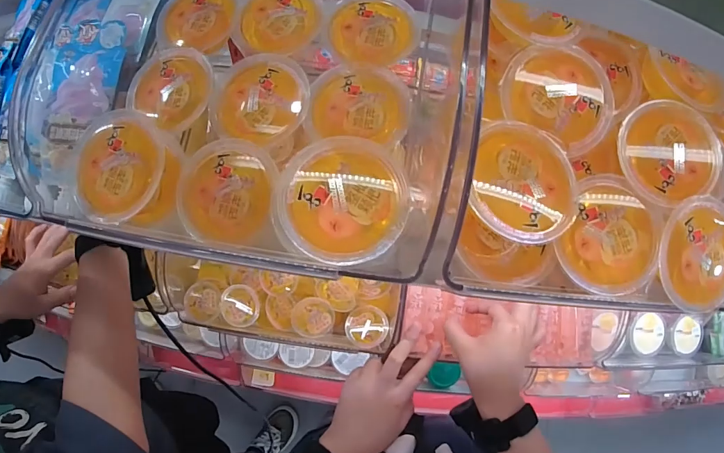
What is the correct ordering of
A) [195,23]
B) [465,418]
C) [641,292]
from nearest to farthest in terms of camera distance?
[641,292], [195,23], [465,418]

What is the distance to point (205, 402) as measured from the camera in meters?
0.849

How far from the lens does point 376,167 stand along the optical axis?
24.1cm

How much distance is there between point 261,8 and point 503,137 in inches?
8.47

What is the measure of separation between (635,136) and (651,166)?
0.072ft

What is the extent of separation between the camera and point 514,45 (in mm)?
235

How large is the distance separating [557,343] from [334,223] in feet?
1.166

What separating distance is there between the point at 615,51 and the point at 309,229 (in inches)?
9.67

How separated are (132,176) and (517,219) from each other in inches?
9.02

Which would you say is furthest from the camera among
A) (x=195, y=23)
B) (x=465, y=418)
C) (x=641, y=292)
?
(x=465, y=418)

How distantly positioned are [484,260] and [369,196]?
0.080 m

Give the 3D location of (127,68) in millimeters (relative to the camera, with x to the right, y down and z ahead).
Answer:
(-210, -134, 312)

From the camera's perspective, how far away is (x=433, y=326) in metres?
0.442

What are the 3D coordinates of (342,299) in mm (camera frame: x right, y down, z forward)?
(-22, 77, 449)

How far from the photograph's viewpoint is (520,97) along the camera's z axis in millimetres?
236

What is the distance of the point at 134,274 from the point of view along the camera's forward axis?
0.383m

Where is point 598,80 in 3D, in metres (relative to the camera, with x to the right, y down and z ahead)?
(0.145, -0.094, 0.225)

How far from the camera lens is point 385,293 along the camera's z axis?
1.544 ft

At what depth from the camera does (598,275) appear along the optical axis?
0.215m

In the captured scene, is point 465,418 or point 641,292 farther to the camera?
point 465,418

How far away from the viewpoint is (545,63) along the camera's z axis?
229mm
